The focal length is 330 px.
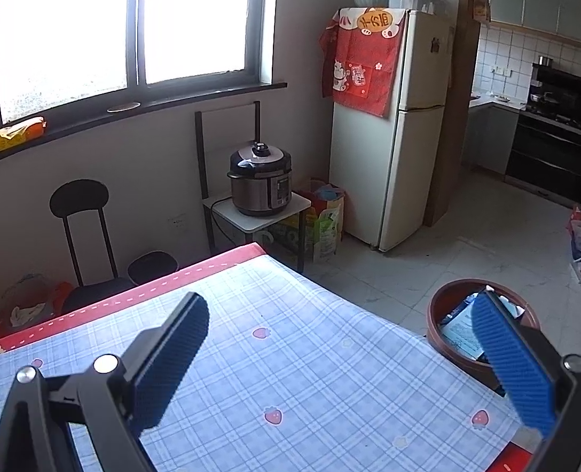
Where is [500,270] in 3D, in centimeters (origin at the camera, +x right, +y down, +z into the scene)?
(127.4, 24.2, 172.5)

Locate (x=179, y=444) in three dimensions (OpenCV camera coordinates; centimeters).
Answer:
(-16.4, 28.9, 37.1)

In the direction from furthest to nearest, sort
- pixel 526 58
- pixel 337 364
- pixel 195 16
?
pixel 526 58, pixel 195 16, pixel 337 364

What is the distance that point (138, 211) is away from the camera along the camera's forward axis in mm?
1385

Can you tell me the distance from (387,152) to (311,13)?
889mm

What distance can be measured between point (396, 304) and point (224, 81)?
1.431 meters

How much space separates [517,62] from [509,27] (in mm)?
421

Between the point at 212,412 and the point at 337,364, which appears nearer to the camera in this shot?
the point at 212,412

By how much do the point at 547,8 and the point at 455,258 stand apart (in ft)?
8.897

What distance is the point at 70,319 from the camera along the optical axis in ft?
1.782

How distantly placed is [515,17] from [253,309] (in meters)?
3.562

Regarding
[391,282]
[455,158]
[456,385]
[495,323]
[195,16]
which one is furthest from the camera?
[455,158]

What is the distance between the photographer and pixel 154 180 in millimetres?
1379

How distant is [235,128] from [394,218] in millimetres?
999

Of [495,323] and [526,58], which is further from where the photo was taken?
[526,58]

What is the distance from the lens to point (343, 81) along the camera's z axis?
1.607 m

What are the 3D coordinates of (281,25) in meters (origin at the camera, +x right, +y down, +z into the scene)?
(-0.083, -1.061, 1.435)

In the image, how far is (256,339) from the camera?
535 millimetres

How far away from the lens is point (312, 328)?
551mm

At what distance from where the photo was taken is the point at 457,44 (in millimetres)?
1495

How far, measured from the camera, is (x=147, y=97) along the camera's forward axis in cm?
128.5

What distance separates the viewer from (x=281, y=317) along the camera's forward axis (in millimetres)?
578

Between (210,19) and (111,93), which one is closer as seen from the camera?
(111,93)
